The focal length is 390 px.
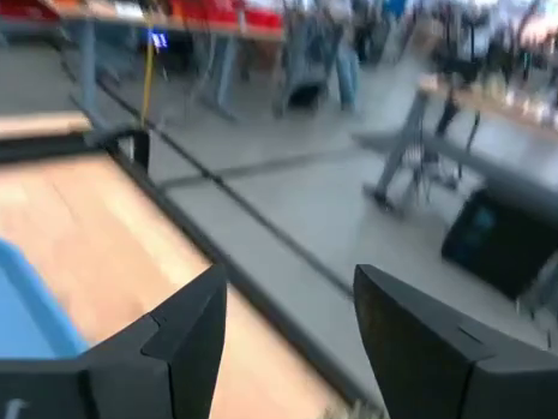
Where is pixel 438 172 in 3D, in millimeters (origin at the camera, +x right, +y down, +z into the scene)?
(1111, -260, 2802)

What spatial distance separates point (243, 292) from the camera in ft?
1.535

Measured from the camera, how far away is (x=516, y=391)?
0.051 metres

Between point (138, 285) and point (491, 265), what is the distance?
2139mm

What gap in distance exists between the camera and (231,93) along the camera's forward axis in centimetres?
385.3

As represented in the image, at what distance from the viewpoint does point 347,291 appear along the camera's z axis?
5.897ft

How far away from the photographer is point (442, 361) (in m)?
0.066

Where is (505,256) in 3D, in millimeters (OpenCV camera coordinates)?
(1161, 242, 2069)

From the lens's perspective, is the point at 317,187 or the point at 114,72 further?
the point at 114,72

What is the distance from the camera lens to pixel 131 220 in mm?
538

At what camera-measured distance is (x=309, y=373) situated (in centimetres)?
40.6

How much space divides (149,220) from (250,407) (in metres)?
0.302

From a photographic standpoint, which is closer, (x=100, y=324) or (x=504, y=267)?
(x=100, y=324)

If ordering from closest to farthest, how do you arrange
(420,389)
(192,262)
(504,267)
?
(420,389), (192,262), (504,267)

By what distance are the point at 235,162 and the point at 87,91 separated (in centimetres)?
115.8

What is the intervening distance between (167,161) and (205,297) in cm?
242.4

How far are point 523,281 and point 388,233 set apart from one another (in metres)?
0.705

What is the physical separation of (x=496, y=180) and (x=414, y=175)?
2.874ft

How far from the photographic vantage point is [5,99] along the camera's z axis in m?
2.509

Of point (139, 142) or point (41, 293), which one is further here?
point (139, 142)

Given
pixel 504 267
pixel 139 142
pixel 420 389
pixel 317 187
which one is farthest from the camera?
pixel 317 187

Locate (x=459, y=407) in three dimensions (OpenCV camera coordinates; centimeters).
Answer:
(2.8, 3.1, 6.2)

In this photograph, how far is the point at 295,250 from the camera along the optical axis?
1.962m
